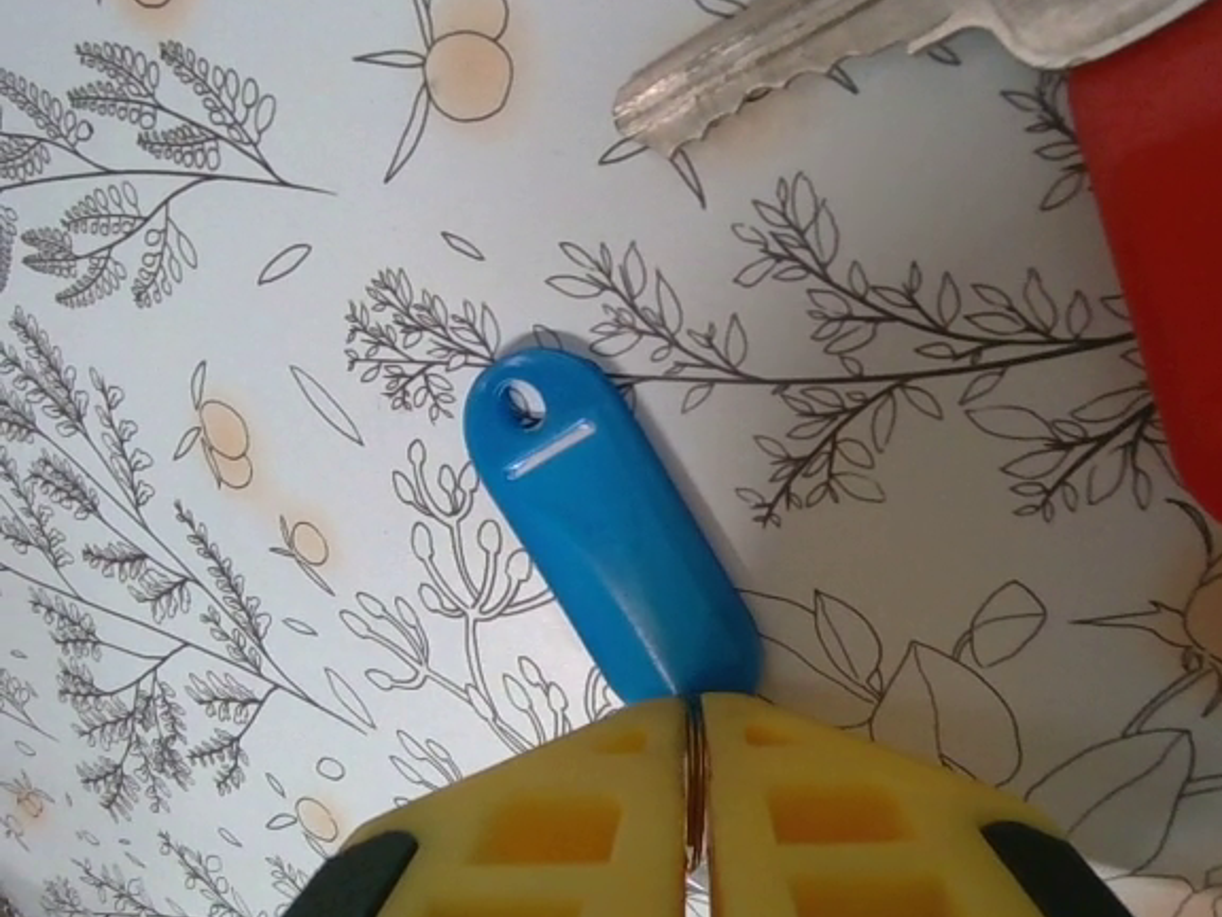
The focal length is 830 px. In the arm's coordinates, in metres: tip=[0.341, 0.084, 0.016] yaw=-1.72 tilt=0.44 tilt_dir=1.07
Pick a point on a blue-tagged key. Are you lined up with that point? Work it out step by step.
Blue-tagged key: pixel (612, 546)
Going straight down, the gripper lands at: (713, 705)
Gap right in the picture ≈ -0.010 m
Gap up in the picture ≈ 0.021 m
Picture right, in the arm's axes = (cos(yaw), sin(yaw)) = (cos(-1.72), sin(-1.72)) = (-0.149, -0.989)
Picture up, in the arm's axes = (-sin(yaw), cos(yaw)) = (0.989, -0.149)
Move = gap right × picture right + gap up × picture up = -0.010 × (-0.149, -0.989) + 0.021 × (0.989, -0.149) = (0.022, 0.007) m
Target = tip + move = (0.341, 0.084) + (0.022, 0.007) = (0.363, 0.091) m
Length of the move = √(0.022² + 0.007²) = 0.023 m
Lined up (within 0.02 m)? 0.023 ≥ 0.02, so no
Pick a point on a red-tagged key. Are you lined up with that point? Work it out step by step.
Red-tagged key: pixel (1220, 270)
Going straight down, the gripper lands at: (713, 705)
Gap right in the picture ≈ 0.042 m
Gap up in the picture ≈ 0.054 m
Picture right, in the arm's axes = (cos(yaw), sin(yaw)) = (cos(-1.72), sin(-1.72)) = (-0.149, -0.989)
Picture up, in the arm's axes = (-sin(yaw), cos(yaw)) = (0.989, -0.149)
Move = gap right × picture right + gap up × picture up = 0.042 × (-0.149, -0.989) + 0.054 × (0.989, -0.149) = (0.047, -0.050) m
Target = tip + move = (0.341, 0.084) + (0.047, -0.050) = (0.388, 0.034) m
Length of the move = √(0.047² + (-0.050)²) = 0.069 m
Lined up (within 0.02 m)? 0.069 ≥ 0.02, so no
